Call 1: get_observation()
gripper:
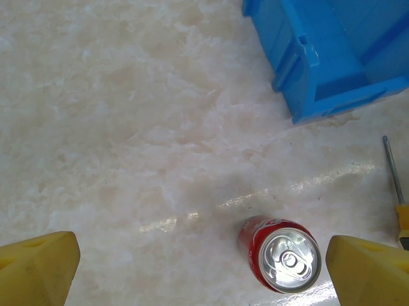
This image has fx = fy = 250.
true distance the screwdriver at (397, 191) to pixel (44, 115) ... 51.3 cm
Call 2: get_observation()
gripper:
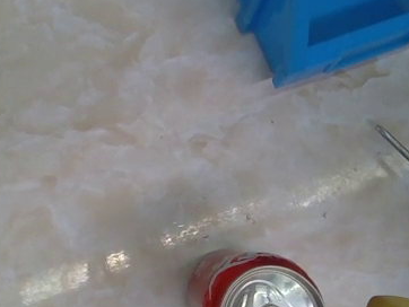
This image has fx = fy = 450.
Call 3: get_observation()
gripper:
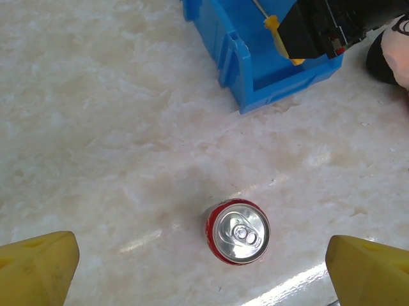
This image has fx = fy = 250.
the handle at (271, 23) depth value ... 28.8 cm
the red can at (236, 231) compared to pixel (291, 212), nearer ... the red can at (236, 231)
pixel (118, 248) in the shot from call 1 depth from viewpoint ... 33.2 cm
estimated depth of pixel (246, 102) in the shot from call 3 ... 33.1 cm
